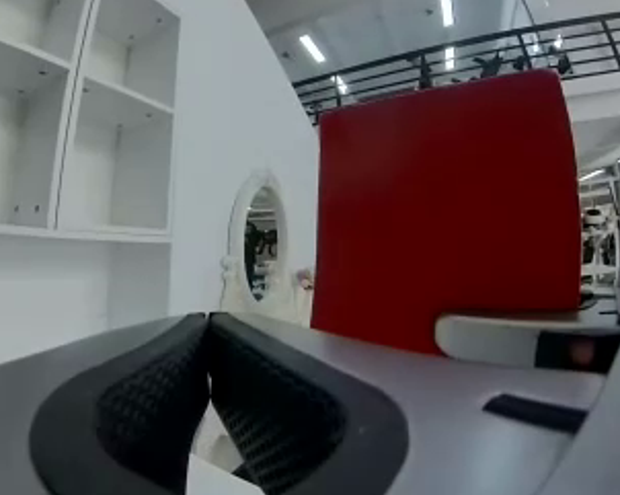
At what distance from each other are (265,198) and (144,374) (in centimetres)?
159.2

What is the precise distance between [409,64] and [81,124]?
5.121 metres

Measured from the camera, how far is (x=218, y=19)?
3.927 ft

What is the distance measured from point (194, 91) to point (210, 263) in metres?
0.696

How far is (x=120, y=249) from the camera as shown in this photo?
723 millimetres

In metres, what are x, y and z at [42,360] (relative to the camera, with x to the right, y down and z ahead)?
(-0.067, 0.036, 0.064)

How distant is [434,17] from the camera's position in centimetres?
460.8

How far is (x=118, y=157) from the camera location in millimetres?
718

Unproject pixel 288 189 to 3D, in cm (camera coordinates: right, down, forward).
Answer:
(-11.9, -33.6, 184.2)

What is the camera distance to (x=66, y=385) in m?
0.059

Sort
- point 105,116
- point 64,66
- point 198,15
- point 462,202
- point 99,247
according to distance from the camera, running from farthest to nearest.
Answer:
point 198,15
point 99,247
point 105,116
point 64,66
point 462,202

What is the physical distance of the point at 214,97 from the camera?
1.169 m

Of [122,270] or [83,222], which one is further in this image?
[122,270]

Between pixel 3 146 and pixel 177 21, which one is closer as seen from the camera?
pixel 3 146

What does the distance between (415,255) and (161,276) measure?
629 mm

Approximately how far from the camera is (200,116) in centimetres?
108.4

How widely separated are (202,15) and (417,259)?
56.99 inches

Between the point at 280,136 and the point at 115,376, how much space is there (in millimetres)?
1844

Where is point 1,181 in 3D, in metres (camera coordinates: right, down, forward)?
(-0.649, -0.107, 0.437)

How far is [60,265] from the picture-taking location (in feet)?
1.961

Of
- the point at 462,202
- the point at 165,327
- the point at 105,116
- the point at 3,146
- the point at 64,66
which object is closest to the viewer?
the point at 165,327

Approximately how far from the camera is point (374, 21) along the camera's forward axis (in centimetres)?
456.5

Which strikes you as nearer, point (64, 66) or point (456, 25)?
point (64, 66)
